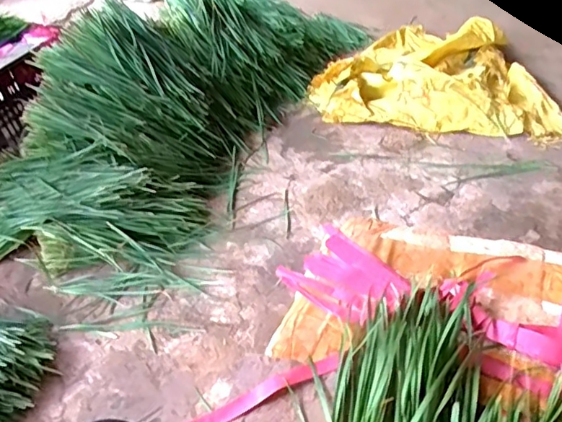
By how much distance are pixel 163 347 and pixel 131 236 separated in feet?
0.980

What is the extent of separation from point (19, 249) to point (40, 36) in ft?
2.143

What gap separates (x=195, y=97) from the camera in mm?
1515

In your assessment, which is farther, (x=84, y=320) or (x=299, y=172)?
(x=299, y=172)

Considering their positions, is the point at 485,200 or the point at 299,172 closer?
the point at 485,200

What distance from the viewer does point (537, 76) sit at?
5.764 feet

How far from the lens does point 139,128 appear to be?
1383 millimetres

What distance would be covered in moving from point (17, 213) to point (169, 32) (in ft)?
2.406

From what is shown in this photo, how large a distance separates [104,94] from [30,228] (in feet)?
1.378

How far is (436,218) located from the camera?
1.279m

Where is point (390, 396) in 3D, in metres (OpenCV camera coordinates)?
(0.113, 0.192, 0.546)

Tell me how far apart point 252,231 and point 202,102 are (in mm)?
463

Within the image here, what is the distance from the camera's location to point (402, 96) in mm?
1675

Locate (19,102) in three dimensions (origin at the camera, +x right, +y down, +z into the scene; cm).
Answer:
(-80.7, -33.4, 160.2)

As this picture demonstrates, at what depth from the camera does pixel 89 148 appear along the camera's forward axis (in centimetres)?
127.5

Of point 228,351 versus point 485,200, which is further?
point 485,200

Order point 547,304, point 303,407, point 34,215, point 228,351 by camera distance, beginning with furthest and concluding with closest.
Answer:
1. point 34,215
2. point 228,351
3. point 547,304
4. point 303,407

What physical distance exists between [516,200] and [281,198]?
58.2cm

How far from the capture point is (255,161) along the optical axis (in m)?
1.514

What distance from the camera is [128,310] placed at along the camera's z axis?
1.126m

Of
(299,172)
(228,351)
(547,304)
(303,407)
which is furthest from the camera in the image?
(299,172)

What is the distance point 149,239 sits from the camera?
1244mm

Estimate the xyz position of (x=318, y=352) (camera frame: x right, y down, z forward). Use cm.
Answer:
(4.6, 17.4, 64.6)
